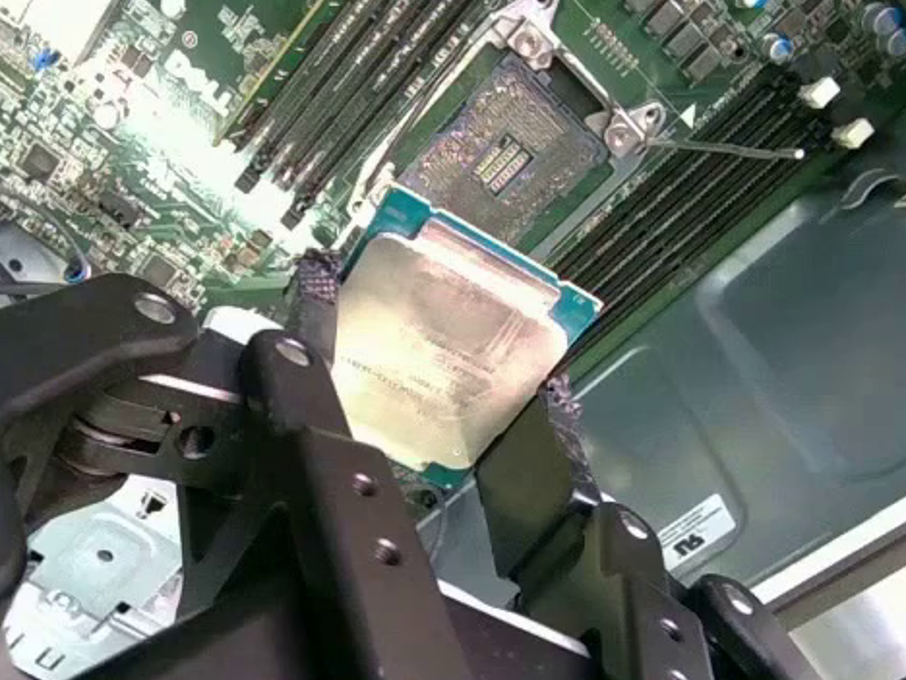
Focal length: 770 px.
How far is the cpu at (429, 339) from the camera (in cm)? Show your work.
True size: about 4.2 cm
Endpoints: (340, 286), (528, 397)
Apparent size = sqrt((528 - 340)^2 + (397 - 286)^2) = 218 px
Depth = focal length * true size / apparent size = 770 * 4.2 / 218 = 14.8 cm
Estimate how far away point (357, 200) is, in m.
0.289
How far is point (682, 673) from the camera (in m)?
0.087
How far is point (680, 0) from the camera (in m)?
0.247
